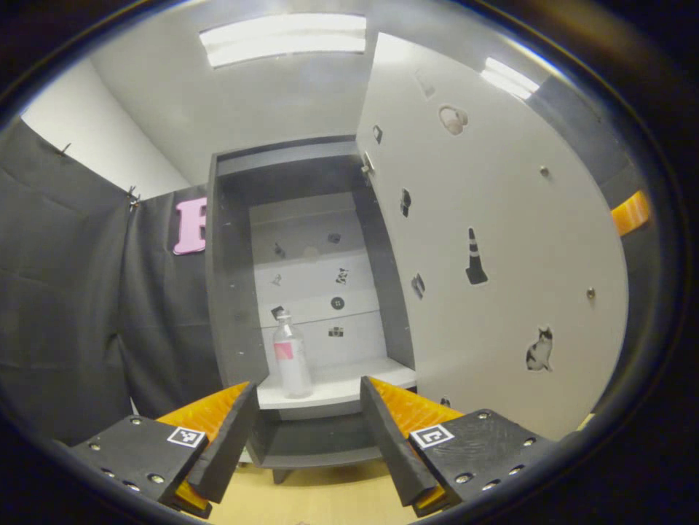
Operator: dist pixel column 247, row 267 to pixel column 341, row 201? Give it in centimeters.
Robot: Going straight from pixel column 247, row 267 to pixel column 341, row 201 covers 41.4 centimeters.
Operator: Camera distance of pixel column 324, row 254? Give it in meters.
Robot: From the viewpoint of this photo, pixel column 324, row 254 is 0.731 meters away.
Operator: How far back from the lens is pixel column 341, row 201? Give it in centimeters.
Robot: Relative to the camera, pixel column 341, row 201 sits at a depth of 79.9 centimeters.
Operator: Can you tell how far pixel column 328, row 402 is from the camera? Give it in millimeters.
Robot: The estimated depth of pixel column 328, row 402 from the camera is 368 millimeters.
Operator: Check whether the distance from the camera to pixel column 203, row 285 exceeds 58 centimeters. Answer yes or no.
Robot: yes
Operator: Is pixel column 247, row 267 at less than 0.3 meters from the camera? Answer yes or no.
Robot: no
